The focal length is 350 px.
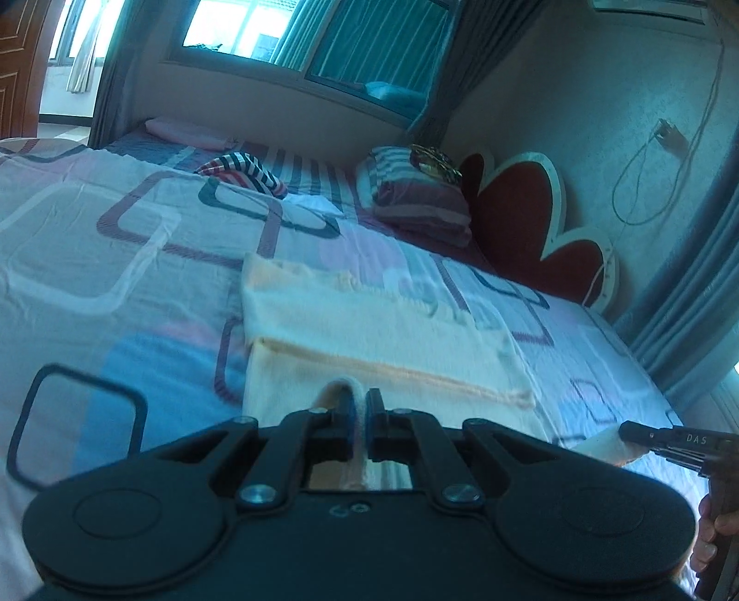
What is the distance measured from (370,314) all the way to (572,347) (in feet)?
1.70

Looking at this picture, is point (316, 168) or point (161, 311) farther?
point (316, 168)

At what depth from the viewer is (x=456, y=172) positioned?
160.4cm

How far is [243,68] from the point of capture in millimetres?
1503

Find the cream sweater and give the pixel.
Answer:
[370,324]

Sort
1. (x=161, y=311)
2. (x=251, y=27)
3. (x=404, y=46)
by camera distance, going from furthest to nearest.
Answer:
(x=404, y=46) > (x=251, y=27) > (x=161, y=311)

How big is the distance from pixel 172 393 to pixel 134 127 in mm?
2027

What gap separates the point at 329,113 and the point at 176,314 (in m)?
1.88

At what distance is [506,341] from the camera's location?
1.697ft

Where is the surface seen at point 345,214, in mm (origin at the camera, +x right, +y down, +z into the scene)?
(-68, -420, 1408)

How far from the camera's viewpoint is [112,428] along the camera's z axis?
7.53 inches

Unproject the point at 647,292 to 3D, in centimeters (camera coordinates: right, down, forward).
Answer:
(90.6, -6.8, 80.5)

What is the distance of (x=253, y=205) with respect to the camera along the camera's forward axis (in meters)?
0.54

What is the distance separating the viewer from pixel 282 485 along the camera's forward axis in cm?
6.3

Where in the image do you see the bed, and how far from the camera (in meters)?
(93,287), 0.271 meters

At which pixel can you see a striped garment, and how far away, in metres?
[245, 174], 0.947 metres

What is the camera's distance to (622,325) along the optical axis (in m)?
0.88

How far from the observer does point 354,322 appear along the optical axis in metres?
0.39

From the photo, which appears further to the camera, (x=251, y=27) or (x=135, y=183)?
(x=251, y=27)

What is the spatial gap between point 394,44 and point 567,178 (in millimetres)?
1540
